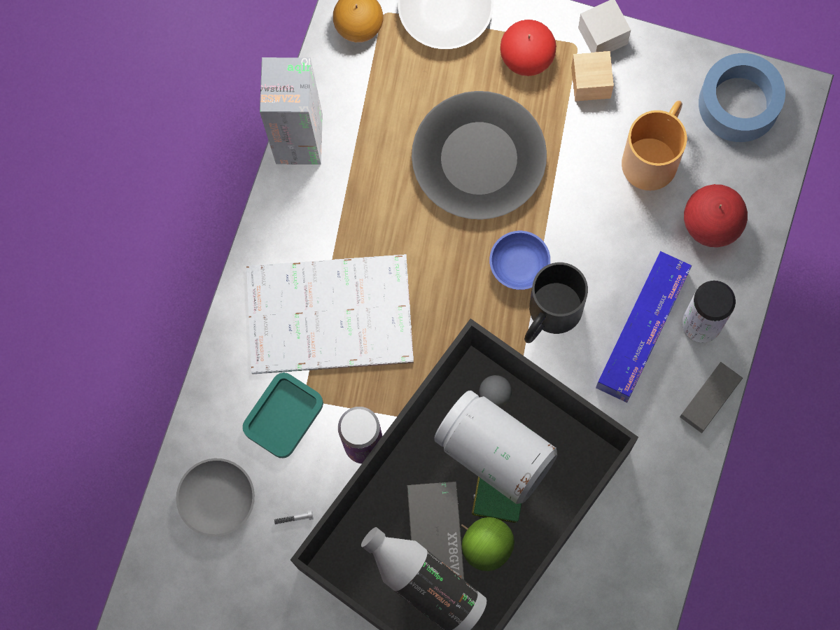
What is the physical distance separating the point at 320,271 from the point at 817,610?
1.118 meters

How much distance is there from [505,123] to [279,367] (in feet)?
1.497

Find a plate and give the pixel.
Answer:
[479, 155]

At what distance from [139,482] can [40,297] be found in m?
0.372

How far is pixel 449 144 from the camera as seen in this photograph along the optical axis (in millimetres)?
2522

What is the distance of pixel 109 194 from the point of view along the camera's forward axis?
3242 mm

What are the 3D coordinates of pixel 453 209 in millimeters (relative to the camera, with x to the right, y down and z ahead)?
(45, -142, 2486)

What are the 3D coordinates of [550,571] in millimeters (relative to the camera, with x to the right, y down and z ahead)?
(169, 333, 2387)

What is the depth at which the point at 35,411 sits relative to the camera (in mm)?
3154

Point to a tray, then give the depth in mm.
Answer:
(283,415), 2440 mm

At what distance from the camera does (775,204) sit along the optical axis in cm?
249.6

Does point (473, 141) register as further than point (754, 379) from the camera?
No

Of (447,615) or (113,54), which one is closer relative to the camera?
(447,615)

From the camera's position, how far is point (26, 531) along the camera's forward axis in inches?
122.28

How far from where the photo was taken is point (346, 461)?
7.962 ft

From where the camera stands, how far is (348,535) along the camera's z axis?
7.876 feet

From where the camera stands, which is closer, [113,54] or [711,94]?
[711,94]

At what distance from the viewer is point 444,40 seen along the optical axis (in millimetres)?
2551

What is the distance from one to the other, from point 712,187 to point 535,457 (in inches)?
17.63
